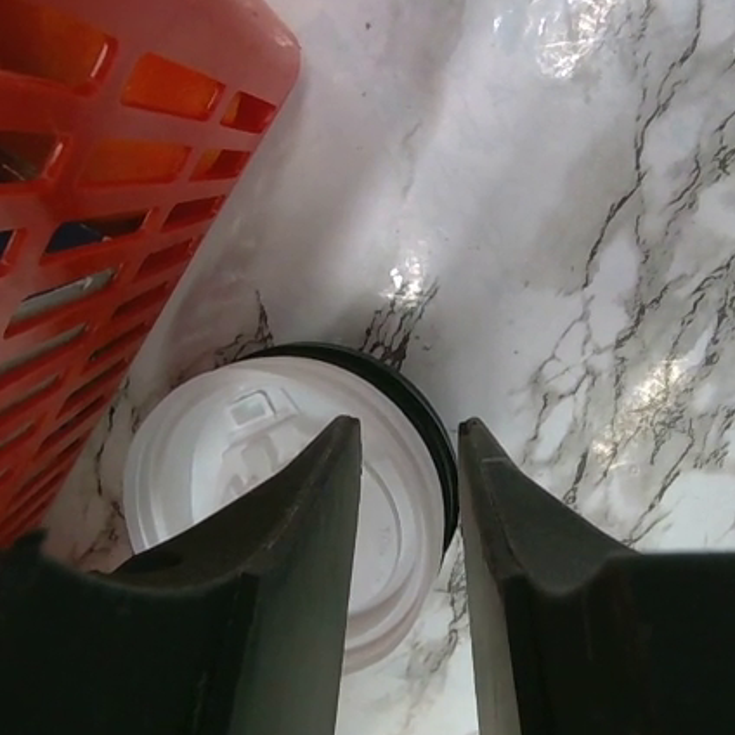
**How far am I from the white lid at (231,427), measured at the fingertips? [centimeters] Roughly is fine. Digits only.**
7

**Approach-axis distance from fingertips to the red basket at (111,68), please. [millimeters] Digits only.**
6

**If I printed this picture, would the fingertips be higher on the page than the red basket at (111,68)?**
no

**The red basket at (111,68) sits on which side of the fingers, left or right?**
left

